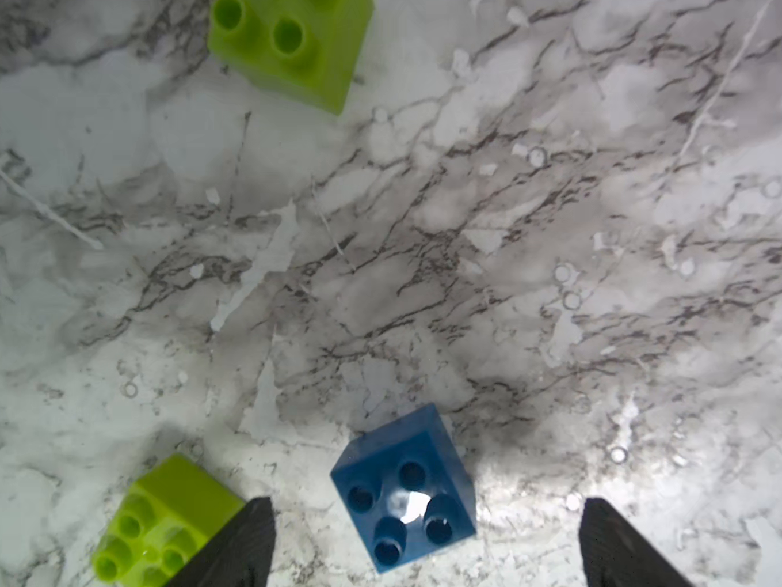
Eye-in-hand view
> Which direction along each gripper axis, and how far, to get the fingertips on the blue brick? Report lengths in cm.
left 0.5, up 0.2, forward 0.6
